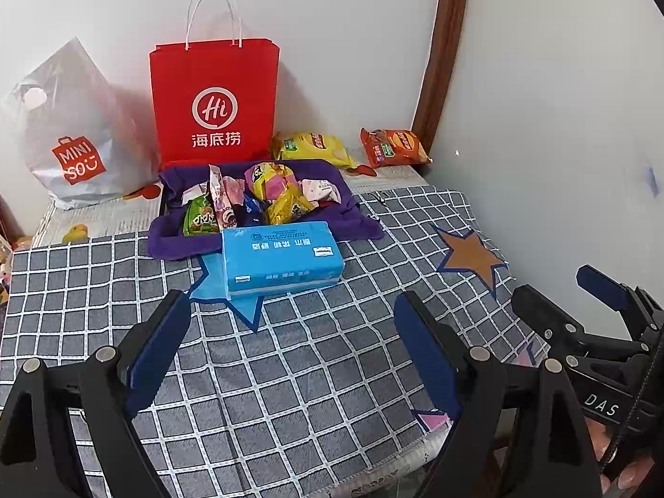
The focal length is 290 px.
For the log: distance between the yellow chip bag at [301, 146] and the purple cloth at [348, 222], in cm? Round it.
It's about 25 centimetres.
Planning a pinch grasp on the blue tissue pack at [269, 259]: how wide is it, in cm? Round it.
It's about 9 centimetres across.
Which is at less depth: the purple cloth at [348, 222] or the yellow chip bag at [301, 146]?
The purple cloth is in front.
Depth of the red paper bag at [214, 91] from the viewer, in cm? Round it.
47 centimetres.
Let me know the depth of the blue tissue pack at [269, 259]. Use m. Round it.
It's roughly 0.37 metres from the lens.
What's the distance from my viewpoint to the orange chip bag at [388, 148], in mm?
Maybe 700 millimetres.
